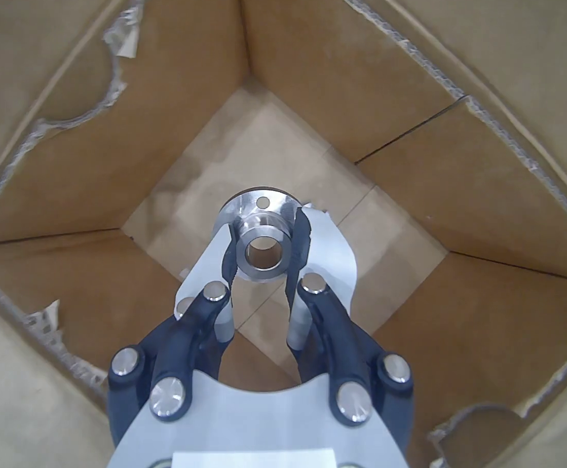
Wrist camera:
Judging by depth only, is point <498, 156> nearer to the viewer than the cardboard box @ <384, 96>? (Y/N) Y.
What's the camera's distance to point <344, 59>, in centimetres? 14.4 centimetres.
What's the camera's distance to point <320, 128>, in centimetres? 24.8 centimetres.
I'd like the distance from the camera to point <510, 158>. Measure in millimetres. 118 millimetres.
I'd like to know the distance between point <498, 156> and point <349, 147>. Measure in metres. 0.131 metres.
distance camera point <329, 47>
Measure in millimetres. 143 millimetres.
